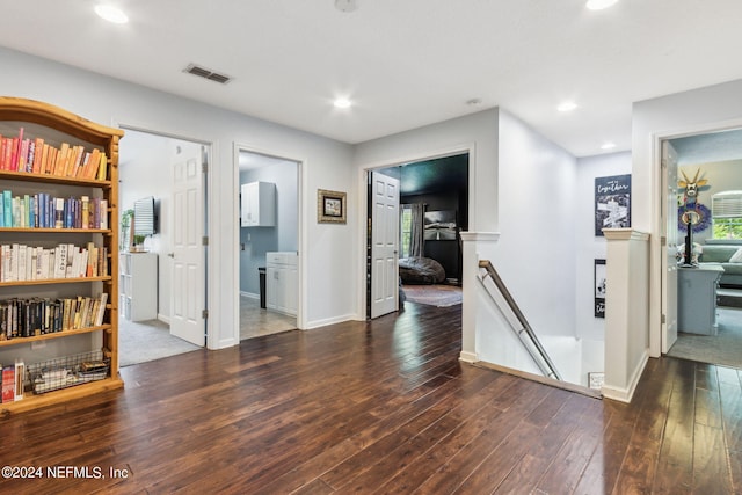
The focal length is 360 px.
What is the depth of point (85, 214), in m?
2.664
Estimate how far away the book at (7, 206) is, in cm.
237.1
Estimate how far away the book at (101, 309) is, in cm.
270.9
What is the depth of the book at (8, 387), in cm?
232.4
